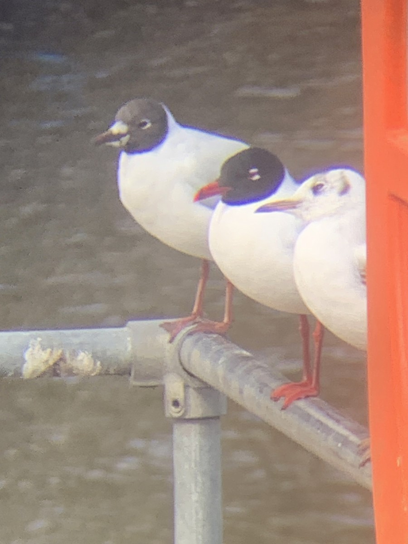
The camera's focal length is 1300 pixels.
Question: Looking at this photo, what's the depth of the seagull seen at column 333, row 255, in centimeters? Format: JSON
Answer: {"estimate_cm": 123}

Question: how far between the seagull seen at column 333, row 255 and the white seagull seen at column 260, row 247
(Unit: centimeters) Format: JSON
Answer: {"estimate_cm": 17}

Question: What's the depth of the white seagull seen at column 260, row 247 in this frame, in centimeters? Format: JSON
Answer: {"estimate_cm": 139}

